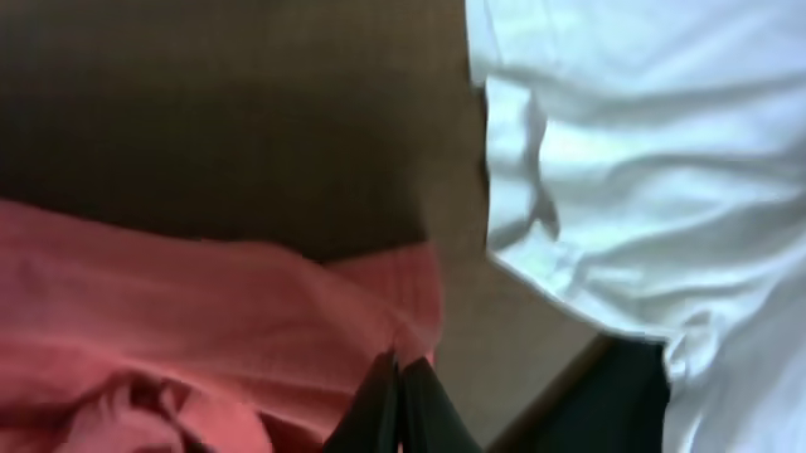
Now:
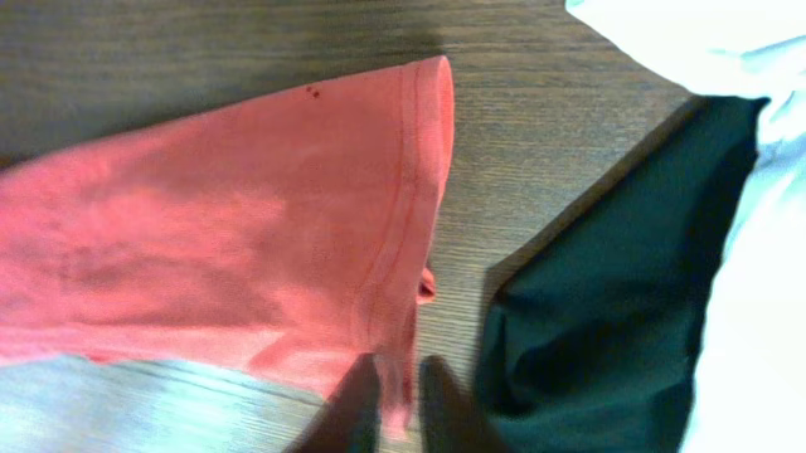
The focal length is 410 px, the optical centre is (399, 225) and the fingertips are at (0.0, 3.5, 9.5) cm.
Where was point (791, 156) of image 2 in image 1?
[699, 391]
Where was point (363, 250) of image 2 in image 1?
out of view
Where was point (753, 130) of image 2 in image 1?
[660, 368]
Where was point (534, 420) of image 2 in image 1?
out of view
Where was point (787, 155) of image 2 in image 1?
[695, 388]
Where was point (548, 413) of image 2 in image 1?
out of view
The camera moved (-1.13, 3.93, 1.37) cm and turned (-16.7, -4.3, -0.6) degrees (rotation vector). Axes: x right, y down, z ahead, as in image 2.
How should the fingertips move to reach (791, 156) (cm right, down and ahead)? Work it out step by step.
In image 1: (699, 391)
Lens distortion: small
Without the rotation = (699, 391) rotated by (16.7, 4.3, 0.6) degrees = (723, 272)
Parallax in y = 272 - 156 = 116 px
Pixels from centre = 272 - 225 = 47 px
Depth = (focal length * move down - pixels from centre * move ahead) / parallax = (410 * 3.93 - 47 * 1.37) / 116 = (1611.3 - 64.39) / 116 = 1546.91 / 116 = 13.3 cm
Right of the camera: about 12.9 cm
Down from the camera: about -2.3 cm
From the fingertips = (right, down, depth) - fingertips = (12.9, -2.3, 13.3) - (0.0, 3.5, 9.5) = (12.9, -5.8, 3.8) cm
Between the fingers? no
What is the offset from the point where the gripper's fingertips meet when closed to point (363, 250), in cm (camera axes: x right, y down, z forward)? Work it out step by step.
In image 1: out of view, so can't triangulate
Depth: about 18.1 cm
Right of the camera = (x - centre x) * depth / focal length = (363 - 399) * 18.1 / 410 = -1.6 cm
Down from the camera = (y - centre y) * depth / focal length = (250 - 225) * 18.1 / 410 = 1.1 cm
From the fingertips = (right, down, depth) - fingertips = (-1.6, 1.1, 18.1) - (0.0, 3.5, 9.5) = (-1.6, -2.4, 8.6) cm
Between the fingers? no
